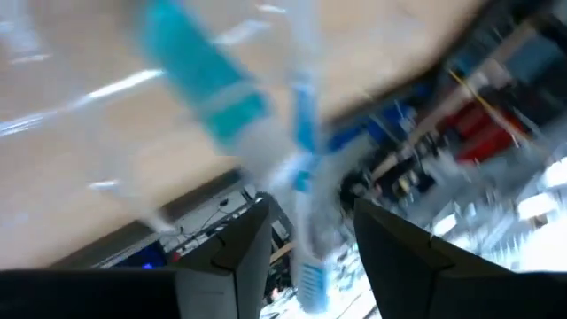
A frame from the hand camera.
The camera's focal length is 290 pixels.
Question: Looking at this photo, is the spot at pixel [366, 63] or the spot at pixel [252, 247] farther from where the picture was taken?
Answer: The spot at pixel [366, 63] is further away.

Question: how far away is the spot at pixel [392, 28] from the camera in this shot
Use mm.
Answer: Around 317 mm.

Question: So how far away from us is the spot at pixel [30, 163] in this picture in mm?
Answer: Somewhere near 150 mm.

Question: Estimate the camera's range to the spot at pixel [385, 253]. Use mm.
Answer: That's 79 mm.

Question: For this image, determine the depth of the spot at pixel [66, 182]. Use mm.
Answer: Somewhere near 177 mm.

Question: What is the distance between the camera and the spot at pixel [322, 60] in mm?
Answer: Depth: 270 mm.

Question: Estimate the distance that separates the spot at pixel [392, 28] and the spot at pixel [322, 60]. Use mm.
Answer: I'd say 110 mm.

